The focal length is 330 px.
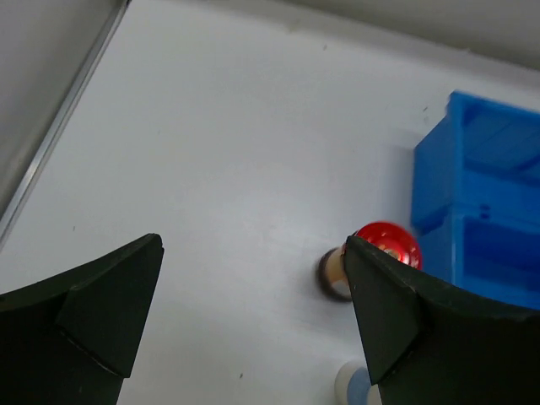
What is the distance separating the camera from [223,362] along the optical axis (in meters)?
0.37

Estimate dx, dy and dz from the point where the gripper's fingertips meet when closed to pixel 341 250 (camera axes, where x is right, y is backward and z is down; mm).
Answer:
(83, -183, 28)

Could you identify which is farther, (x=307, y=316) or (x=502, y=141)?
(x=502, y=141)

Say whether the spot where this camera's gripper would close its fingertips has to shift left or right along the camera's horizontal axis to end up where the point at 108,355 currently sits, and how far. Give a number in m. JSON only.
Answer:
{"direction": "left", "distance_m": 0.042}

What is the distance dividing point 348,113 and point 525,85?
0.34 m

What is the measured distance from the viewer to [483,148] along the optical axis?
0.46 m

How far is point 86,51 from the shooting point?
20.88 inches

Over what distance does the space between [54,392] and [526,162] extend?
0.59m

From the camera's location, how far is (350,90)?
20.46 inches

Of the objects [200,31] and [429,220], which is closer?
[429,220]

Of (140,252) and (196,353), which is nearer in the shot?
(140,252)

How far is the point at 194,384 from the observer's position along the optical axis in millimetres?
361

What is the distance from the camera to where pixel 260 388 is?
366mm

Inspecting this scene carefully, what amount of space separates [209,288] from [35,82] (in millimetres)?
371

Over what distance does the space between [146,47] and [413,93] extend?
42.8cm

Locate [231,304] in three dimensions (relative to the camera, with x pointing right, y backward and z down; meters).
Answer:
(-0.038, -0.393, 0.117)

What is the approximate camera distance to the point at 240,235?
422 millimetres

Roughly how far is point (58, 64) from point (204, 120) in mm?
237

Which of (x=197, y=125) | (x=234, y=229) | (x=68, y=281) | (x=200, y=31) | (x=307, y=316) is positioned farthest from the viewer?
(x=200, y=31)

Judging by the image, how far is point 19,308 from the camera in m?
0.07

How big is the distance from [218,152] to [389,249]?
26.5cm

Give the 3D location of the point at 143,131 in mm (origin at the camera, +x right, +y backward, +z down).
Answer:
(-166, -458, -103)

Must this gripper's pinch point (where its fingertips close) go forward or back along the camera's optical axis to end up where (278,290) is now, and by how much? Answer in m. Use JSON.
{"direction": "forward", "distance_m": 0.255}

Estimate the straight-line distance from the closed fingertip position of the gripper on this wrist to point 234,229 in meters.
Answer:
0.28

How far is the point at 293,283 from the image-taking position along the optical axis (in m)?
0.41

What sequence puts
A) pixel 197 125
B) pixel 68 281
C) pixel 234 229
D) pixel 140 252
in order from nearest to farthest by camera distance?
pixel 68 281 → pixel 140 252 → pixel 234 229 → pixel 197 125

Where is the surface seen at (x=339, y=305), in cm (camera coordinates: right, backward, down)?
(9.3, -40.6, 12.3)
